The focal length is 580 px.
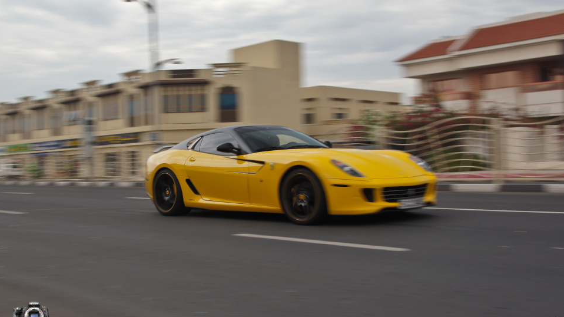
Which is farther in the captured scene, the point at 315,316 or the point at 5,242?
the point at 5,242

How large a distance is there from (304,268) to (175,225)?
3322 millimetres

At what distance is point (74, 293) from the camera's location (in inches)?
162

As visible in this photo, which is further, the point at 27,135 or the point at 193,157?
the point at 27,135

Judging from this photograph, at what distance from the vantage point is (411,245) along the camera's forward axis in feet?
17.3

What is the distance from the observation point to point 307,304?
3578 millimetres

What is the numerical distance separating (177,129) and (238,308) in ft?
141

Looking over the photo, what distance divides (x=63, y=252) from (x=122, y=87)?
145ft

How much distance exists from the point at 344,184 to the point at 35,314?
142 inches

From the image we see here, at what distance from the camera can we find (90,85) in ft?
174

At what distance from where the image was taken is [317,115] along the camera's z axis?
184ft

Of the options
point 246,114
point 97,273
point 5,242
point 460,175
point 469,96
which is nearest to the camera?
point 97,273

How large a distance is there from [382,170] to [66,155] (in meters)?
26.8

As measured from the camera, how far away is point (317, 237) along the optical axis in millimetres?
5857

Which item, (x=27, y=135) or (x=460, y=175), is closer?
(x=460, y=175)

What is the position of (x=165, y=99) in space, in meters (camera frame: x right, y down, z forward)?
(-9.29, -4.68, 45.55)

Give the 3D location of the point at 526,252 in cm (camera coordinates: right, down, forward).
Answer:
(198, 76, 481)

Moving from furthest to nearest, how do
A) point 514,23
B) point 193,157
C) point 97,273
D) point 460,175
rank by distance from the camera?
1. point 514,23
2. point 460,175
3. point 193,157
4. point 97,273

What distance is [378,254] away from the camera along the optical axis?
193 inches

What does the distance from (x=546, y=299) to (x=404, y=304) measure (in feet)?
2.67

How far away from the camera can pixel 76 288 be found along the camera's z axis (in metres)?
4.27

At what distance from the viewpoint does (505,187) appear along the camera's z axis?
11.3 m

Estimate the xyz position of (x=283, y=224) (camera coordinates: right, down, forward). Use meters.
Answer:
(0.02, 0.79, 6.95)
